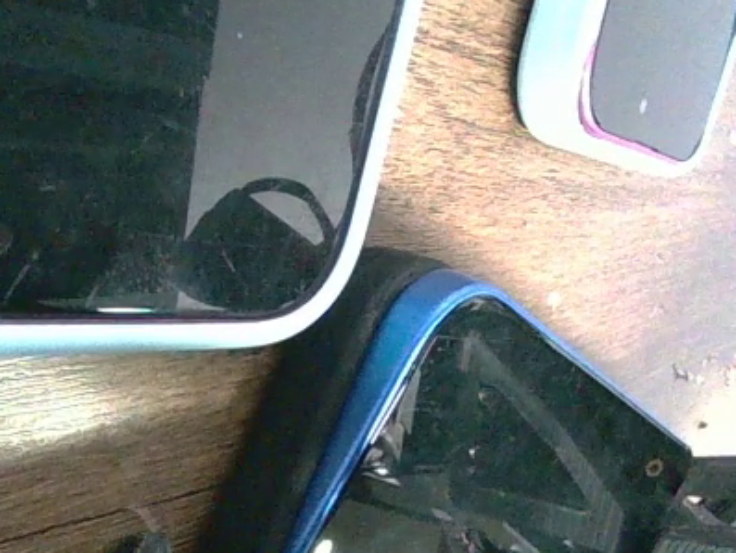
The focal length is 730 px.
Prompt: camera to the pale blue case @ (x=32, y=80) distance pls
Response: about 5.5 centimetres

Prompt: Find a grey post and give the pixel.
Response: I'd need a view that shows the grey post, and this one doesn't.

